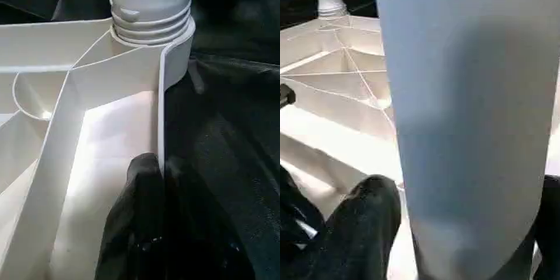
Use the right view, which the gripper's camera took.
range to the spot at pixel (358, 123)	34.3 centimetres
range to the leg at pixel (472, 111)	5.6 centimetres
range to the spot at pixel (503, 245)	7.1 centimetres
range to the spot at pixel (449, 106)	5.7 centimetres
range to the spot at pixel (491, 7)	4.9 centimetres
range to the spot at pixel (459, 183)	6.3 centimetres
